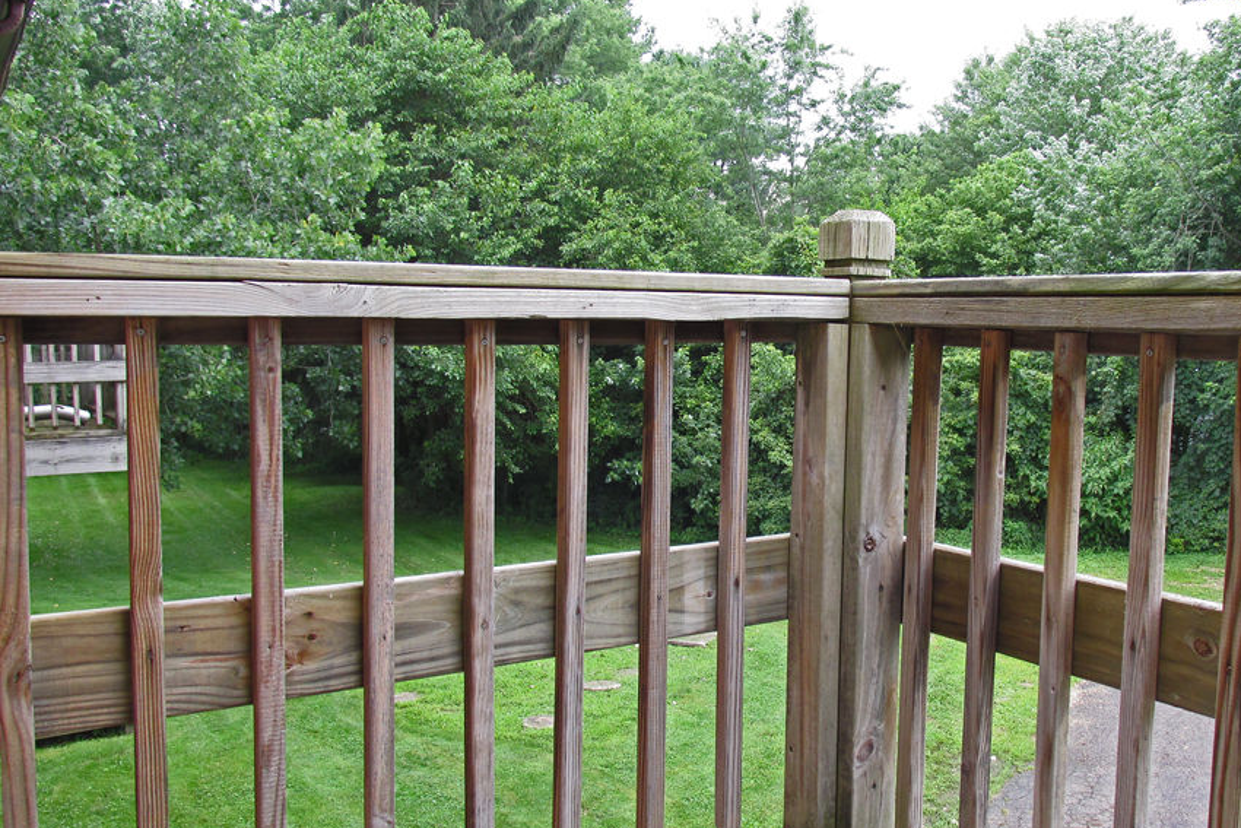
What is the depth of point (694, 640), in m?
7.270
